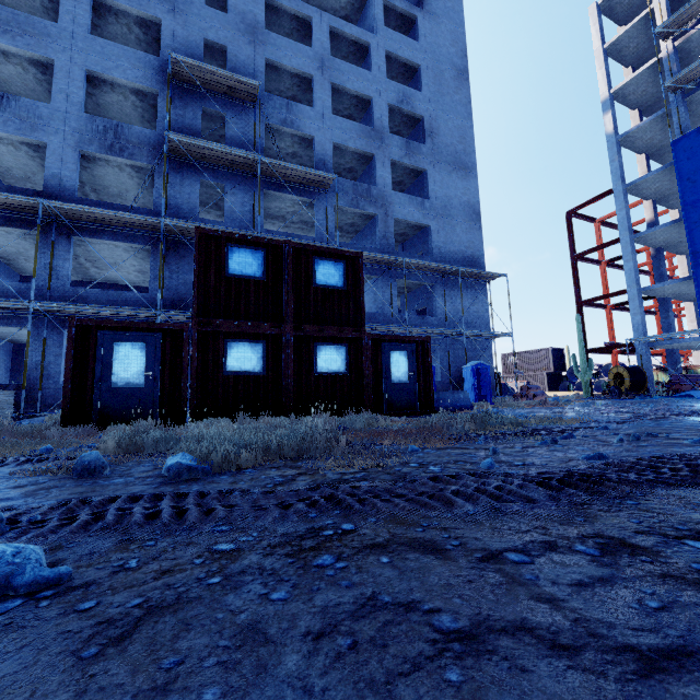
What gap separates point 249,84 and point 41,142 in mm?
9672

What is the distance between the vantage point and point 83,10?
1612 centimetres

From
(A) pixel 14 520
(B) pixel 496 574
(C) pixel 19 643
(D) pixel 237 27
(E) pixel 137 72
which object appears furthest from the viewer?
(D) pixel 237 27

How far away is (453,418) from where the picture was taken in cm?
648

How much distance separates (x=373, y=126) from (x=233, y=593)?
85.5ft

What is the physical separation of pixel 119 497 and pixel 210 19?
83.4 ft

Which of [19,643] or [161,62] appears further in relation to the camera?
[161,62]

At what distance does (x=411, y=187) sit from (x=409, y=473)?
26819 mm

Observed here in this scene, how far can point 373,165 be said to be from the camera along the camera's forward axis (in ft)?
72.8

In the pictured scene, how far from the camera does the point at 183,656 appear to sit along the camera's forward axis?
921 mm

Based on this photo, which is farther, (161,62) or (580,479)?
(161,62)

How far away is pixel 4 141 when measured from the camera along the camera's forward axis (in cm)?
1537

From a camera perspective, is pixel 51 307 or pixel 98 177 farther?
pixel 98 177

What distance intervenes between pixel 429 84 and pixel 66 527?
31.1 m

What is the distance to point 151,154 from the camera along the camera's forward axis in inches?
650

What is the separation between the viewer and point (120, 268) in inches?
776

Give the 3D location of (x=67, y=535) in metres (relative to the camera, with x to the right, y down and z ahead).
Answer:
(-1.38, 0.90, 1.71)

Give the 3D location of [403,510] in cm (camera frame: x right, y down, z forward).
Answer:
(30, 92, 201)

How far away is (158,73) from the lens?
17125mm

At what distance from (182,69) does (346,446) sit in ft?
67.8

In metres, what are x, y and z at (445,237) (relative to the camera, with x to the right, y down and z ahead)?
(6.43, -7.54, 23.53)

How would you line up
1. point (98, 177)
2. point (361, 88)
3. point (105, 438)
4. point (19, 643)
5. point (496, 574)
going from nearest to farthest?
1. point (19, 643)
2. point (496, 574)
3. point (105, 438)
4. point (98, 177)
5. point (361, 88)

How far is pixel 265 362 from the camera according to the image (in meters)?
9.47
